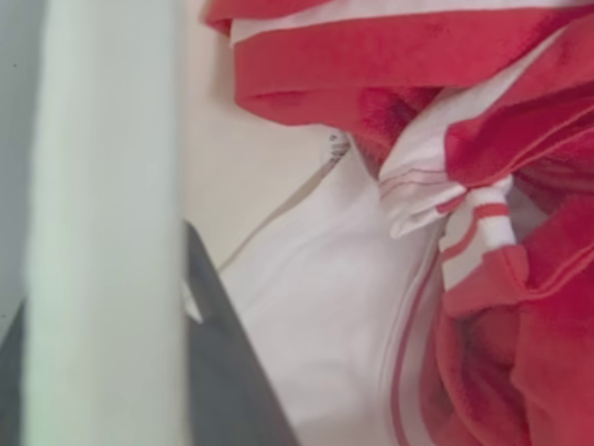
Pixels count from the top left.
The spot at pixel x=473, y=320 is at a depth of 26 cm.
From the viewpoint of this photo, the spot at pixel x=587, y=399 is 22 cm away.
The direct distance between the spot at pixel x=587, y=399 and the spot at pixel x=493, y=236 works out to 5 cm.
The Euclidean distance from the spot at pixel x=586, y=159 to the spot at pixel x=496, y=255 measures 4 cm.
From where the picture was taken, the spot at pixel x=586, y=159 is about 24 cm away.
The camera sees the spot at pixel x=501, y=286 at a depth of 23 cm.
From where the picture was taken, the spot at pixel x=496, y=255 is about 23 cm away.
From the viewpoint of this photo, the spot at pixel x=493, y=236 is 23 cm away.
